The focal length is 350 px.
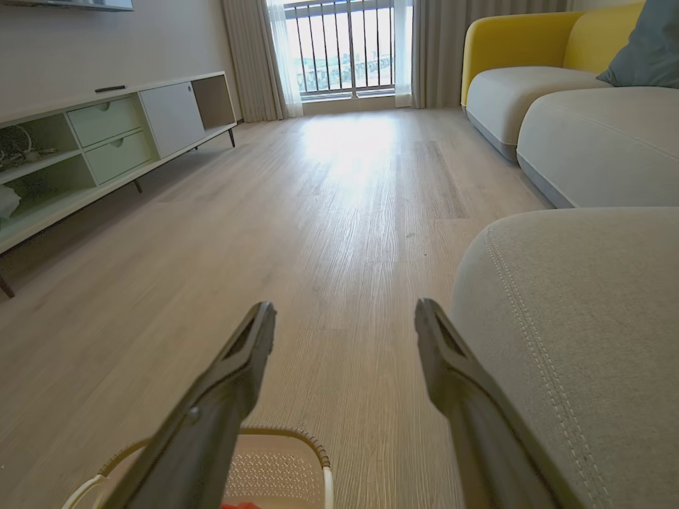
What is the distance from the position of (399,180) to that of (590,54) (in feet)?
4.337

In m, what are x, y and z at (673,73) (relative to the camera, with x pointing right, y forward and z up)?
(1.126, 1.124, 0.612)

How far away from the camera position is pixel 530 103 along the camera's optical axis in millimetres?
1459

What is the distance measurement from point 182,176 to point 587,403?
2159mm

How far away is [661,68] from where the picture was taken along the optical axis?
1.168 metres

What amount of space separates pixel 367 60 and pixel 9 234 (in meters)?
3.060

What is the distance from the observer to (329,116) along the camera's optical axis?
321.1 cm

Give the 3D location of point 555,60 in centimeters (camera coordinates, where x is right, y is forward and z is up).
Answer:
(136.9, 217.2, 123.0)

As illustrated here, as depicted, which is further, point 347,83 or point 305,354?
point 347,83

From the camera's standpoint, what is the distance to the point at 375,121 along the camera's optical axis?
2767 millimetres

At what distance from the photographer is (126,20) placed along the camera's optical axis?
1.925m

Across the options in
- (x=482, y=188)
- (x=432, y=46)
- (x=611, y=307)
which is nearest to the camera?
(x=611, y=307)

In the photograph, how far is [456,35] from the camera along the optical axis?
289.2 cm

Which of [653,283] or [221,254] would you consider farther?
[221,254]

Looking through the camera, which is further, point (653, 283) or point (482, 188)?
point (482, 188)

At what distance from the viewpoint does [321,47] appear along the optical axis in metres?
3.207

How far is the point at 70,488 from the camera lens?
55.2 centimetres

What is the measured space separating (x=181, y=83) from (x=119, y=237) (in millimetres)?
943

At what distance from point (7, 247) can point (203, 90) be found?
1.405 m

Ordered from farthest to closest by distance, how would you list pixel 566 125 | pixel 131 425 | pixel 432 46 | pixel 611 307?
pixel 432 46 > pixel 566 125 > pixel 131 425 > pixel 611 307

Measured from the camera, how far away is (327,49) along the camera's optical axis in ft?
10.549

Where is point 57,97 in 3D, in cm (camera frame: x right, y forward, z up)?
(-126.9, 154.7, 70.7)

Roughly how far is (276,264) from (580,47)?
2165 millimetres
